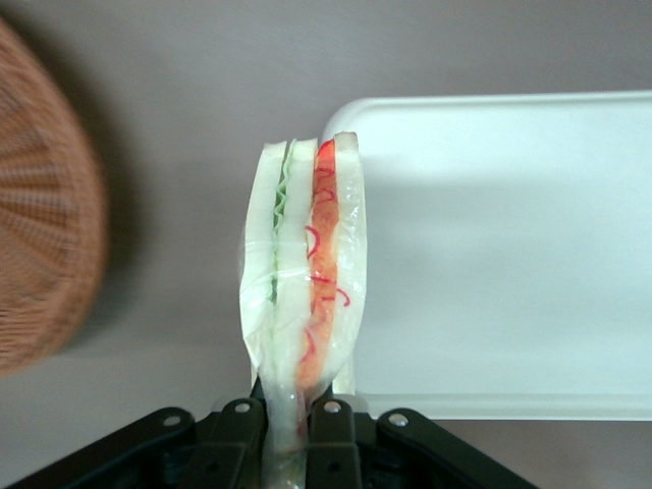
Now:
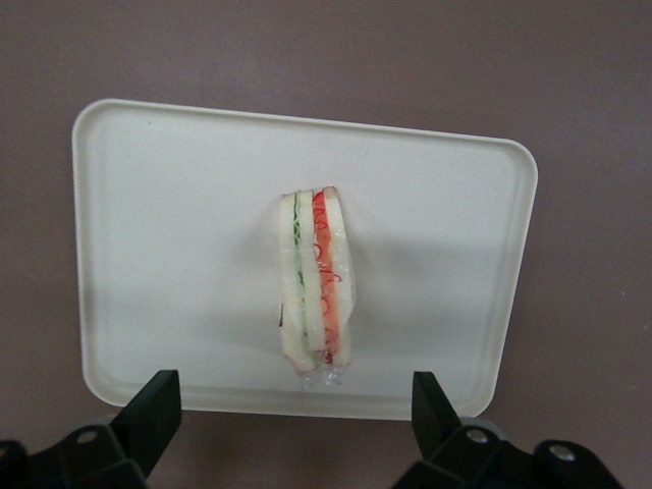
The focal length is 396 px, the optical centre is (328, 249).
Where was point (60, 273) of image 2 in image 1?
hidden
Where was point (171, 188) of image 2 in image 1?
[425, 192]
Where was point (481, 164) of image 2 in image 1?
out of view
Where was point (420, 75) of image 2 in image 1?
out of view
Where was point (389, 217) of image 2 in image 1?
out of view
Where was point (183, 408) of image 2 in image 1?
[431, 415]
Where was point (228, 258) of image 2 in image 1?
[485, 260]
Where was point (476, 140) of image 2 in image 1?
out of view
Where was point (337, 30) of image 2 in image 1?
out of view
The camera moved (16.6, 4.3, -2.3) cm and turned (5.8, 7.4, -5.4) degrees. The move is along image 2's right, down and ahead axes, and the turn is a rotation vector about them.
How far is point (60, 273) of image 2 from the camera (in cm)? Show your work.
In image 1: hidden, so can't triangulate
Estimated depth: about 33.9 cm
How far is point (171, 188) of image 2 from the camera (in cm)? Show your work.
In image 1: (425, 192)
Lens distortion: small
Without the rotation = (425, 192) rotated by (-5.8, -7.4, 5.4) degrees = (375, 240)
Shift in x = 375 - 171 = 204 px
Pixels from centre = 375 - 328 = 47 px
Depth = (focal length * move right - pixels from centre * move ahead) / shift = (396 * 16.6 - 47 * (-2.3)) / 204 = (6573.6 - (-108.1)) / 204 = 6681.7 / 204 = 32.8 cm
